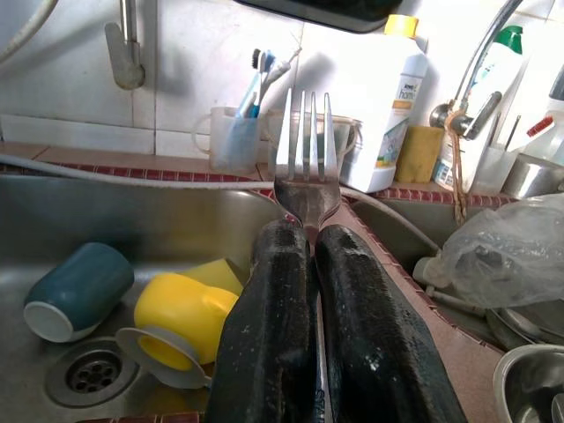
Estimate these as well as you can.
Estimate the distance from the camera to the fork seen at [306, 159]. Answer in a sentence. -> The picture puts the fork seen at [306, 159] at a depth of 14.2 centimeters.
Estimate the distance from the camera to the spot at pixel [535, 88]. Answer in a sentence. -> The picture puts the spot at pixel [535, 88] at a depth of 58.6 centimeters.
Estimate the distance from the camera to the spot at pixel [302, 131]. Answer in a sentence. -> The picture puts the spot at pixel [302, 131] at a depth of 14.4 centimeters.
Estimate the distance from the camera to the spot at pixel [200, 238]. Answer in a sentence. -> The picture puts the spot at pixel [200, 238] at a depth of 47.4 centimeters.
